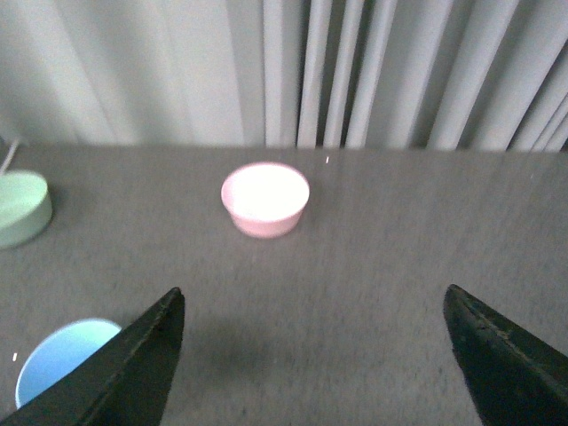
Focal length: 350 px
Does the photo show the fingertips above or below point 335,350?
The fingertips appear above point 335,350 in the photo.
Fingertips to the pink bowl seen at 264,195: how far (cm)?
43.4 cm in a straight line.
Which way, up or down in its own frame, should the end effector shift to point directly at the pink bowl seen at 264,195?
It's down in the gripper's frame.
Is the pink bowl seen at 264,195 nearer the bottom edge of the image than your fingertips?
No.
